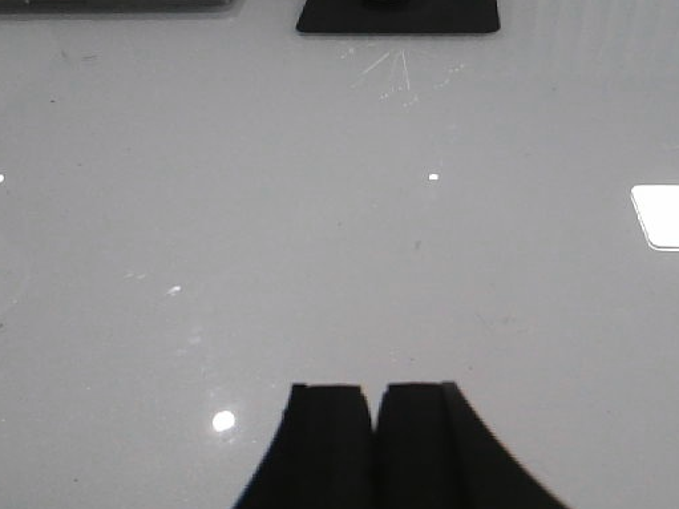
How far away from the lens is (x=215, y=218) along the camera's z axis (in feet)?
1.20

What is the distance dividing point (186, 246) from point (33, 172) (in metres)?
0.13

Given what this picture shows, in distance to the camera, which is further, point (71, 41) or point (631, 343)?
point (71, 41)

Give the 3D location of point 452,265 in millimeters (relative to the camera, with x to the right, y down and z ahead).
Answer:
(57, 5, 325)

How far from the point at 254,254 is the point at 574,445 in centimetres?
17.8

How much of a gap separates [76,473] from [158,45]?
37.5 cm

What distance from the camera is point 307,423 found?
95 mm

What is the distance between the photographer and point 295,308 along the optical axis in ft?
1.02

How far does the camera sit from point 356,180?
0.38 meters

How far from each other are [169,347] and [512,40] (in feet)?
1.19

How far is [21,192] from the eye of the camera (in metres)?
0.39

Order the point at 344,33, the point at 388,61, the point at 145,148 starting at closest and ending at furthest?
the point at 145,148, the point at 388,61, the point at 344,33

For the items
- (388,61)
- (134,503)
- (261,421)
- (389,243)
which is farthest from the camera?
(388,61)

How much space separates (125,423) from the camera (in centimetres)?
26.9

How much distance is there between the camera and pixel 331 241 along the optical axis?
1.130 ft

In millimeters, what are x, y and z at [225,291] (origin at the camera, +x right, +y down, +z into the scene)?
(-56, 18, 322)

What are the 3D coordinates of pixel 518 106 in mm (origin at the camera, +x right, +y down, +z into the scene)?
(120, -98, 434)

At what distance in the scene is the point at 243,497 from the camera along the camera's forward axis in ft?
0.27

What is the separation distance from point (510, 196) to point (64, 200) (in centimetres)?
25.5

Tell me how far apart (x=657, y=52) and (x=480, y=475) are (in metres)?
0.49

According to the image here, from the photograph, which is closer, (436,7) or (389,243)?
(389,243)

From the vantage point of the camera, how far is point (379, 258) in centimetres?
33.3
